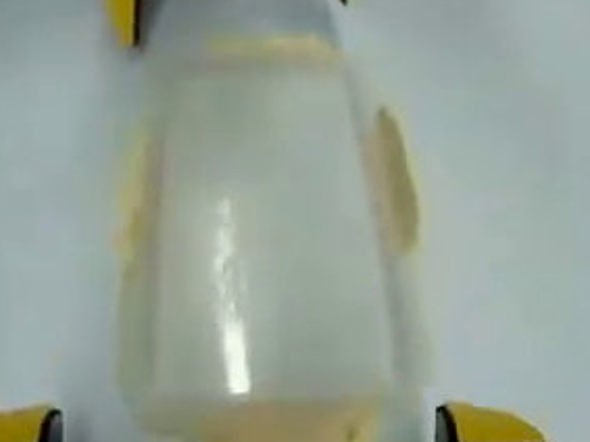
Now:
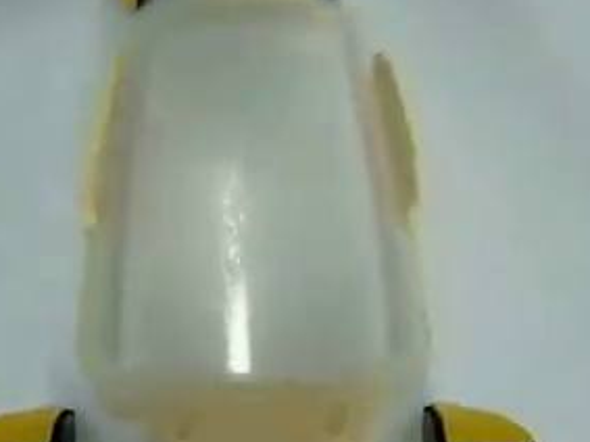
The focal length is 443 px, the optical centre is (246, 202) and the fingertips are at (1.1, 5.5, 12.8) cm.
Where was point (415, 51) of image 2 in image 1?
[411, 88]
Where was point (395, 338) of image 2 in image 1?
[399, 361]
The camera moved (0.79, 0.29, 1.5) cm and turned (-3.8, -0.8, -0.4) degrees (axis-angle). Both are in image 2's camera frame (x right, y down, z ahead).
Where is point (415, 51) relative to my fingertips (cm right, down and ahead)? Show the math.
Same point in image 1: (411, 88)
Lens distortion: too large to triangulate
Depth by eye ≈ 19.6 cm
Right of the camera ≈ 8.3 cm
Down from the camera ≈ -7.4 cm
Offset = (right, down, depth) - fingertips = (8.3, -7.4, 19.6) - (1.1, 5.5, 12.8) = (7.2, -12.9, 6.8) cm
If I closed now, would that point be between the fingertips? no
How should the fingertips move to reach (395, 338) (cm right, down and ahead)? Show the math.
Same point in image 1: (399, 361)
Lens distortion: too large to triangulate
Depth by eye ≈ 13.4 cm
Right of the camera ≈ 4.9 cm
Down from the camera ≈ 4.5 cm
Offset = (right, down, depth) - fingertips = (4.9, 4.5, 13.4) - (1.1, 5.5, 12.8) = (3.8, -1.0, 0.6) cm
If I closed now, would that point be between the fingertips? maybe
